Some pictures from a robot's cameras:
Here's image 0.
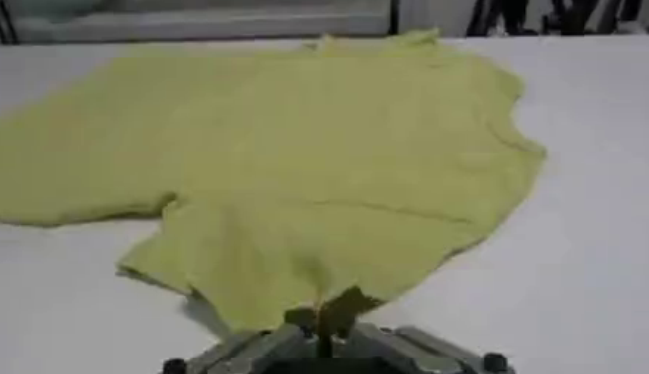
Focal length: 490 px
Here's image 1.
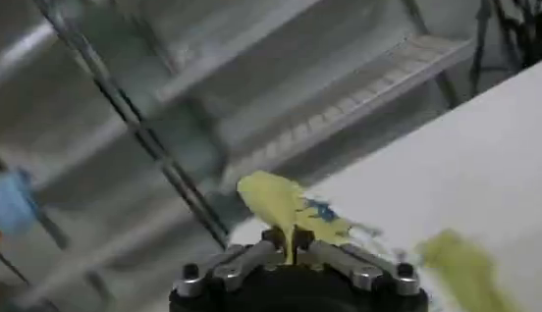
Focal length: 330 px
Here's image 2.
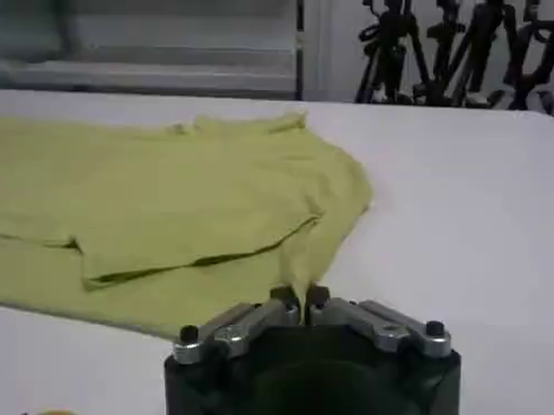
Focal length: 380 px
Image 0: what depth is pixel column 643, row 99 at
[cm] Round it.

44 centimeters.

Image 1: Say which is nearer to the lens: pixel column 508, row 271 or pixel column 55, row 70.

Pixel column 508, row 271.

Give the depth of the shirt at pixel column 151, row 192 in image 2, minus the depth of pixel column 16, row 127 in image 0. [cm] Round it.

-13 centimeters.

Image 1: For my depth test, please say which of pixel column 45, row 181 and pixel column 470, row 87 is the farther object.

Pixel column 470, row 87.

